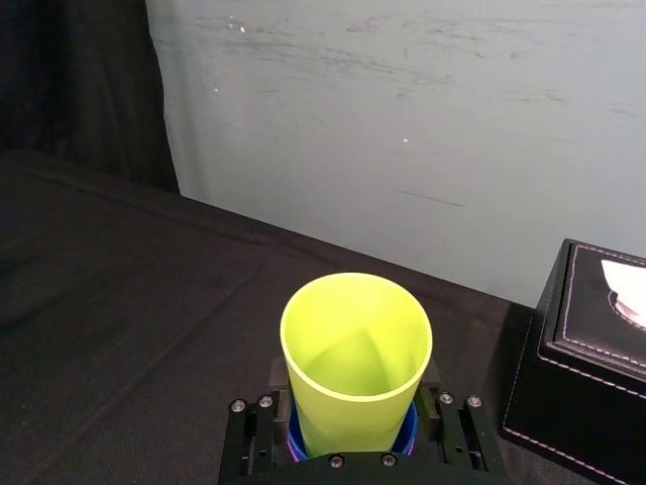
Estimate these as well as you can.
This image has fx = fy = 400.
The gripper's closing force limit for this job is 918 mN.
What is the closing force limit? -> 918 mN
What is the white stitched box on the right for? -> The stitched box on the right is black, not white, and it holds tissues.
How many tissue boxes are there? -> There is one tissue box.
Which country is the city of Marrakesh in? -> Marrakesh is in Morocco.
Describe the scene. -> A yellow-green cup sits inside a blue one between the black jaws of a gripper. To the right is a black tissue box with light stitching, all on a dark cloth. Behind them is a scuffed grey surface, with dark fabric at the upper left.
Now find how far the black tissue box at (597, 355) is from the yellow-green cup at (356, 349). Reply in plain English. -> About 13.6 cm apart.
